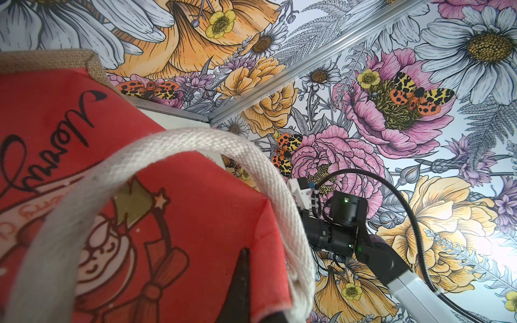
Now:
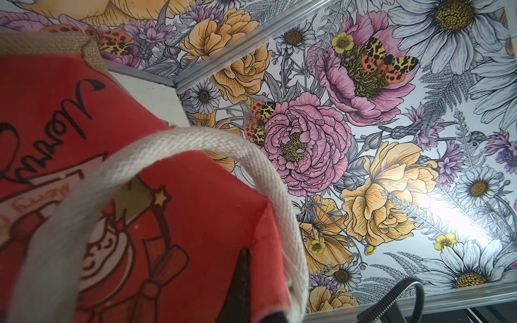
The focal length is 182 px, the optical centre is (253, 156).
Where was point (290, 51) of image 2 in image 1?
[316, 88]
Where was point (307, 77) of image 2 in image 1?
[334, 111]
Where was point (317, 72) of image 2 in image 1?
[343, 106]
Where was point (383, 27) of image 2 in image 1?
[410, 62]
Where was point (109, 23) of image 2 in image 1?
[164, 77]
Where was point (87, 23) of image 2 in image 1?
[149, 78]
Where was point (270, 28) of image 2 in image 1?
[297, 69]
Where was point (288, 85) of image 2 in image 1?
[315, 118]
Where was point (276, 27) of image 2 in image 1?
[302, 68]
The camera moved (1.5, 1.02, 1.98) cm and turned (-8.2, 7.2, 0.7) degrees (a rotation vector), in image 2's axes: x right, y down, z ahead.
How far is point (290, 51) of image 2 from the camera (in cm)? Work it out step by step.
In image 1: (316, 88)
Lens distortion: small, but non-square pixels can throw off triangulation
Estimated depth ≈ 60.8 cm
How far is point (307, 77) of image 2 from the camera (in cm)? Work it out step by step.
In image 1: (334, 111)
Lens distortion: small
With the camera's turn undone = (334, 111) rotated by (8.2, -7.2, -0.7) degrees = (310, 84)
Shift in y = 84 - 77 = 7 px, too small to triangulate
Estimated depth ≈ 61.4 cm
